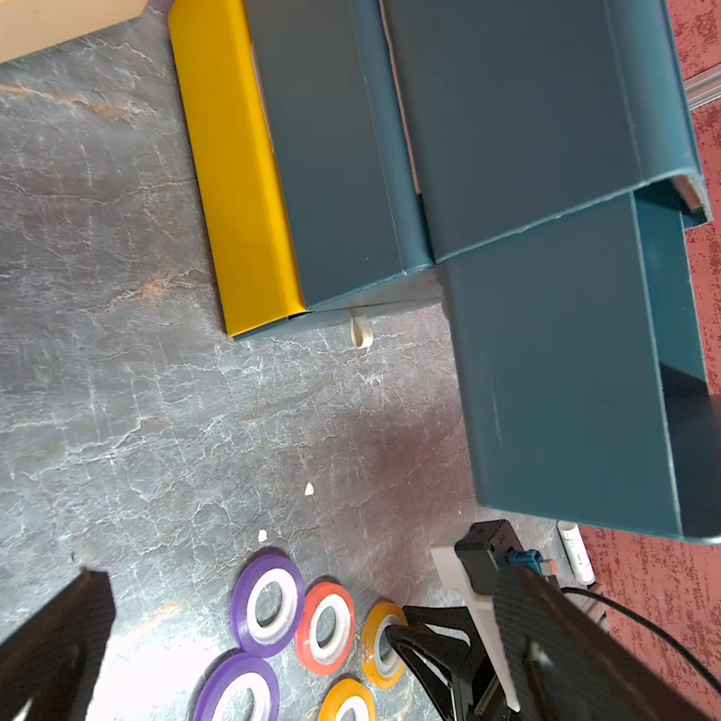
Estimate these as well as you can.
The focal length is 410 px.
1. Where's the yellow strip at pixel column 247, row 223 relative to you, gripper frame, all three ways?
Estimate: 32 mm to the left, 48 mm up and 173 mm forward.
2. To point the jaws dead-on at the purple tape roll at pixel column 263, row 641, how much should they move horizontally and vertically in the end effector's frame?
The alignment correction needed for the purple tape roll at pixel column 263, row 641 in the tool frame is 25 mm to the left and 170 mm down.
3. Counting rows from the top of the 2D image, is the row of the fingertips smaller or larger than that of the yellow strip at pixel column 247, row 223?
The row number is larger for the fingertips.
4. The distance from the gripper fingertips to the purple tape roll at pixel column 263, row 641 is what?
193 mm, roughly.
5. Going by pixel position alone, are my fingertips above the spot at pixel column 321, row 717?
Yes.
